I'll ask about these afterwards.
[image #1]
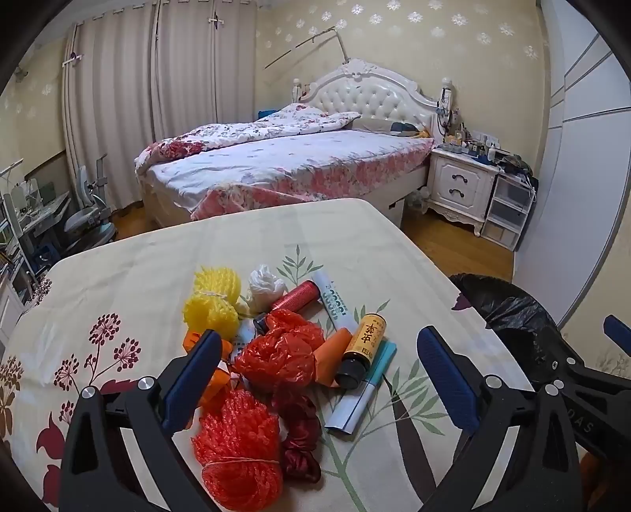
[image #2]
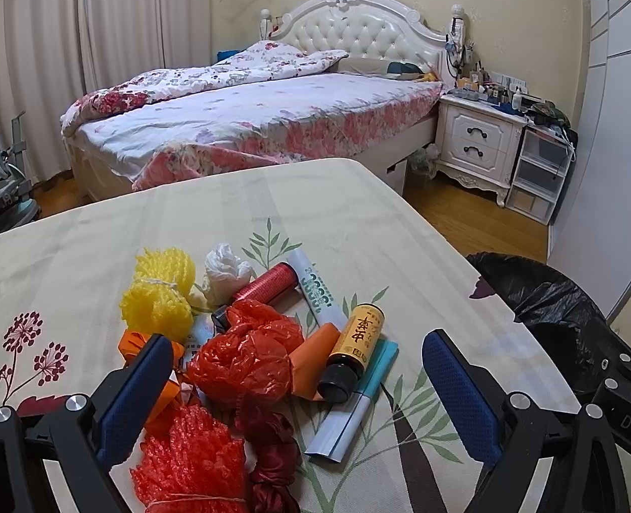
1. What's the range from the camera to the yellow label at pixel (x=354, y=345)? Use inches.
It's about 7.0 inches away.
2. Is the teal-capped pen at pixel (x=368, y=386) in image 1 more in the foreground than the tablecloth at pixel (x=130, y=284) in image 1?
yes
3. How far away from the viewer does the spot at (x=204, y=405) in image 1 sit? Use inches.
It's roughly 4.8 inches from the lens.
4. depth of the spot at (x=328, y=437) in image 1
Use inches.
That's 5.6 inches.
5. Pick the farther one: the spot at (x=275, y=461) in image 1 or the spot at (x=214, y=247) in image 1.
The spot at (x=214, y=247) in image 1 sits farther back.
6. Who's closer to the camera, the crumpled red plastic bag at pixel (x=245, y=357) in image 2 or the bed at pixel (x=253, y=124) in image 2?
Pretty sure it's the crumpled red plastic bag.
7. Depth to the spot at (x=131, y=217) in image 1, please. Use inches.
Roughly 79.2 inches.
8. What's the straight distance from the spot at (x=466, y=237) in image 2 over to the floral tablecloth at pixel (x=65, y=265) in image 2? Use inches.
The distance is about 60.1 inches.
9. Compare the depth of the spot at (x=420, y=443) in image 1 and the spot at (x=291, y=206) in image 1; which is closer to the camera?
The spot at (x=420, y=443) in image 1 is in front.
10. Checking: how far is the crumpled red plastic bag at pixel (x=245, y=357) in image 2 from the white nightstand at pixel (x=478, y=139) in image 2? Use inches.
72.8 inches or so.
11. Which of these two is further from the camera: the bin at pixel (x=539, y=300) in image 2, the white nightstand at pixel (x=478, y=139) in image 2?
The white nightstand is the farther one.
